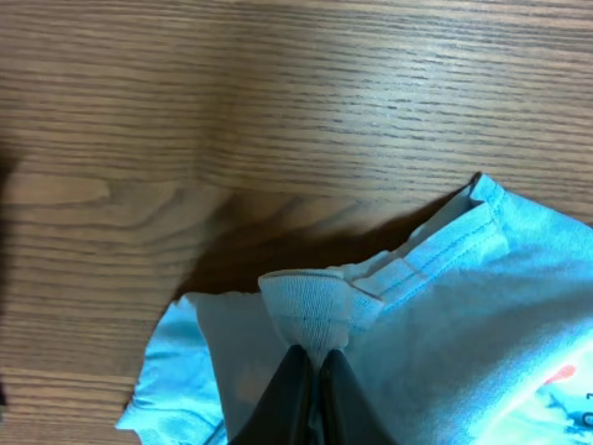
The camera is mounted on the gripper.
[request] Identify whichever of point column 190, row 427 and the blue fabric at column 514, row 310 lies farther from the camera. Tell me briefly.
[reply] Point column 190, row 427, by depth.
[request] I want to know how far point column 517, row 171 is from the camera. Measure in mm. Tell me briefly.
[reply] It's about 200 millimetres away.
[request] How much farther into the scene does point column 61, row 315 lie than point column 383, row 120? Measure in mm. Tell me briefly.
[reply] Looks like 43 millimetres.
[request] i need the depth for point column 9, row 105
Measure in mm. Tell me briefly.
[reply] I'd say 204 millimetres.
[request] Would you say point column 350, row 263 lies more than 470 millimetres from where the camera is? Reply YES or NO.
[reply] NO
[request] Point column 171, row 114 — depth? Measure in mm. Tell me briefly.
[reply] Point column 171, row 114 sits about 202 millimetres away.
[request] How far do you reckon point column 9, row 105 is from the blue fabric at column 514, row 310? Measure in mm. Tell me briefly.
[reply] My estimate is 274 millimetres.
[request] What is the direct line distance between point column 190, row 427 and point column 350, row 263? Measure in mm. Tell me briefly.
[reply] I'd say 145 millimetres.
